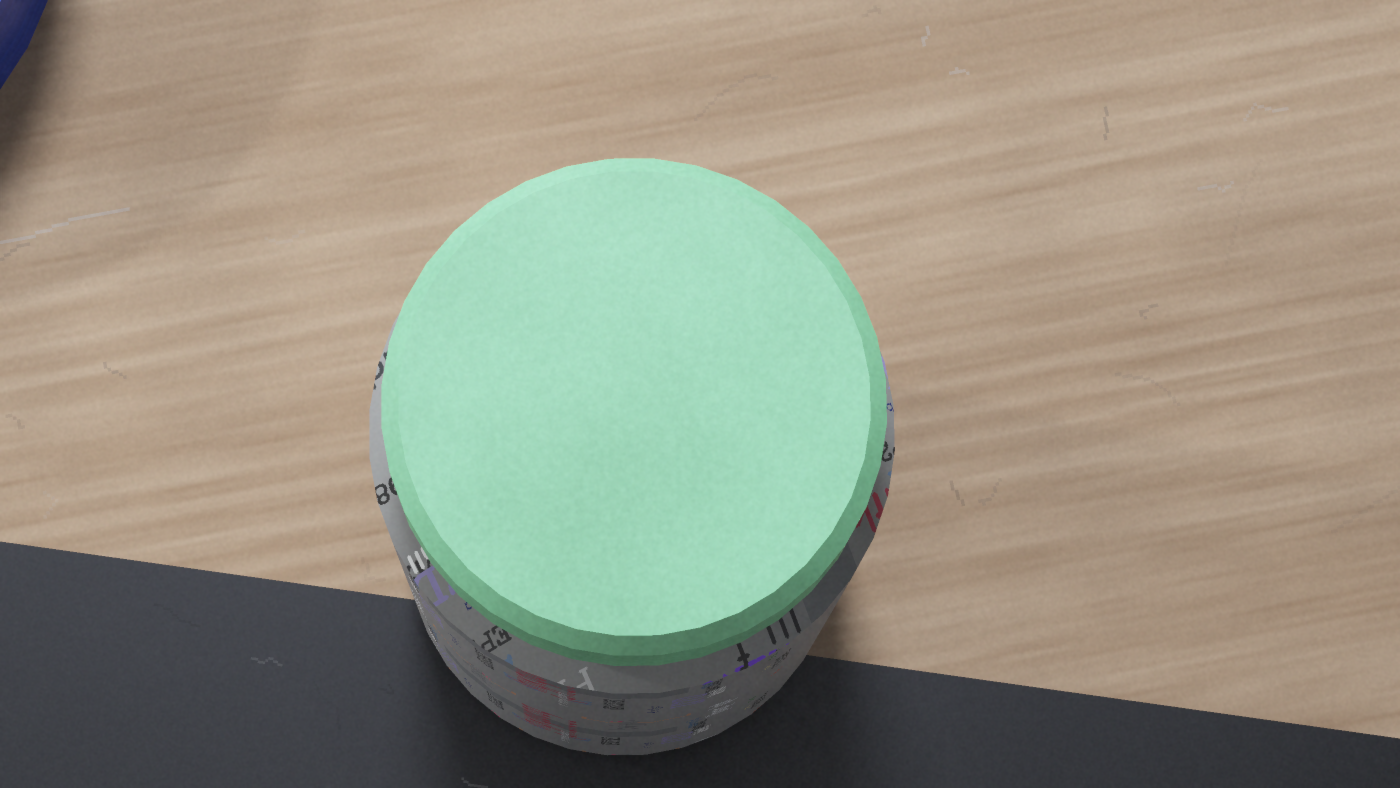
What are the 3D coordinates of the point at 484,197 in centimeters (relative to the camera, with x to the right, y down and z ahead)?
(-3.2, -2.9, 51.3)

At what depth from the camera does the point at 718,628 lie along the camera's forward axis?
38.5cm

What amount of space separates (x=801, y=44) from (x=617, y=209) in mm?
132

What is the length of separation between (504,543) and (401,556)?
2.3cm

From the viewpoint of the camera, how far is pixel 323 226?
0.511 metres

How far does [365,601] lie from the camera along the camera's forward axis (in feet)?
1.644

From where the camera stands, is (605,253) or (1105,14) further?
(1105,14)

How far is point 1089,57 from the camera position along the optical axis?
20.46 inches

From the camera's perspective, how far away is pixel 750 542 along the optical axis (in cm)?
38.6

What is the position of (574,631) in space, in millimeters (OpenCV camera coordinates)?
(-14, 26, 384)

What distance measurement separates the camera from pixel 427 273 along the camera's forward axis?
1.286ft

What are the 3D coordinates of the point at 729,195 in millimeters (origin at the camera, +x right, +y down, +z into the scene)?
(3, -22, 394)

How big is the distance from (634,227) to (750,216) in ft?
0.043

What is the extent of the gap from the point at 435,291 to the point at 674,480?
34 millimetres

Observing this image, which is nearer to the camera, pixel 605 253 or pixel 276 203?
pixel 605 253

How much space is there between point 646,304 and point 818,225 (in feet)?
0.413

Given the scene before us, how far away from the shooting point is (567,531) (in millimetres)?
386

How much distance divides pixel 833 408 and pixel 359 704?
0.133 m

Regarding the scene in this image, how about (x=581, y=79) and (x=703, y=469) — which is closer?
(x=703, y=469)

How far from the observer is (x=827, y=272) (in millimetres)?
392

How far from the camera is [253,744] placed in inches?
19.56
